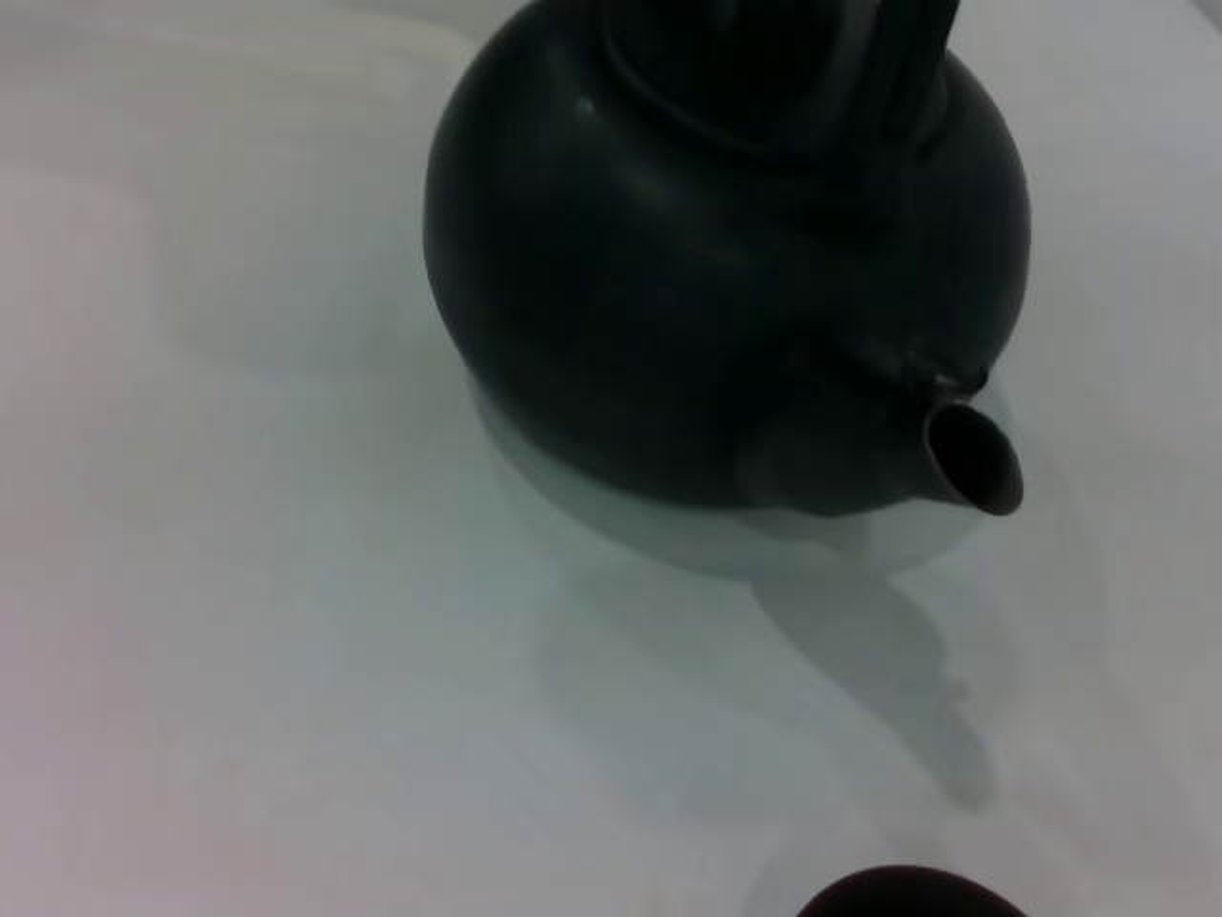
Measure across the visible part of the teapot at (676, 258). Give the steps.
Physical span ≈ 12.2 cm
Edge pixels: (426, 258), (1028, 258)
Span in the image = 1028 - 426 = 602 px
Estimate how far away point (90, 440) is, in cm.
24.6
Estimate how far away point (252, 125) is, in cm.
32.3
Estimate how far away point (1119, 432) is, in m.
0.30
